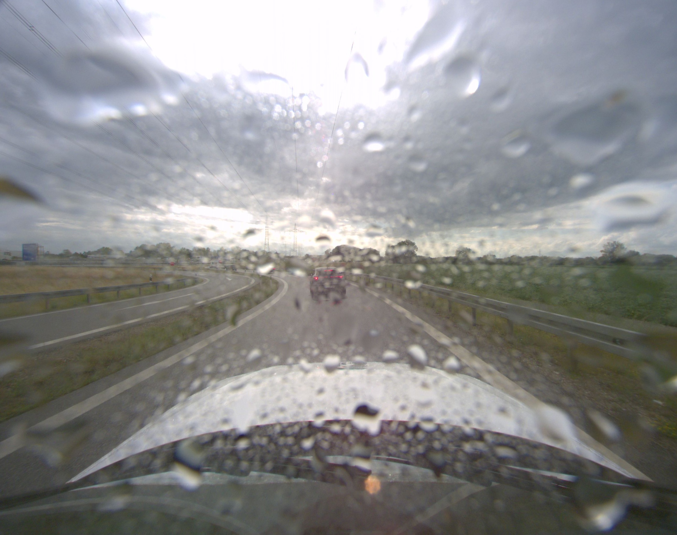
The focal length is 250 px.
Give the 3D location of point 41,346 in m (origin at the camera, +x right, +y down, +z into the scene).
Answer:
(-6.08, 1.61, 5.10)

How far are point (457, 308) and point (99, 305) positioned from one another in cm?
1587

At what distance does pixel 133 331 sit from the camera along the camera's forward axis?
6.36m

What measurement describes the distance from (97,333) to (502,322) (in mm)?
9861

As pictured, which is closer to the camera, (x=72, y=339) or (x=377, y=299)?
(x=72, y=339)

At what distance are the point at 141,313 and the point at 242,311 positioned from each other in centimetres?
326

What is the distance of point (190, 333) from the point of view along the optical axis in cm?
620

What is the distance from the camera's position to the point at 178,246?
4833cm

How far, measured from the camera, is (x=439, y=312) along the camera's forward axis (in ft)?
25.5

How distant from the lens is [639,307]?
45.2 feet

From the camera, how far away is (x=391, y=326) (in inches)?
244

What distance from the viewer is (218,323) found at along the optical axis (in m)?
7.45

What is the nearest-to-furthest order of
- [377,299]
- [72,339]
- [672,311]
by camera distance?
[72,339], [377,299], [672,311]

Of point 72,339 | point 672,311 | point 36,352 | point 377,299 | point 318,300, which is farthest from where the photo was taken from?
point 672,311

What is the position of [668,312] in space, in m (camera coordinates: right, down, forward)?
(16.14, 2.28, 12.57)

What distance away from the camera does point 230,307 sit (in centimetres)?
946

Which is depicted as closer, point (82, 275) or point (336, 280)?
point (336, 280)

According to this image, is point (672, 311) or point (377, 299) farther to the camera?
point (672, 311)

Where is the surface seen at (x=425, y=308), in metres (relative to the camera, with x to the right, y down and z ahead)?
(2.76, 1.41, 8.52)

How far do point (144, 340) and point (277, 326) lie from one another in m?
2.84

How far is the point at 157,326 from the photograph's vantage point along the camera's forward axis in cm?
613

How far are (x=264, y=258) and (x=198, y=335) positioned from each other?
14.7 metres

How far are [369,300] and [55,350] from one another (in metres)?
8.95
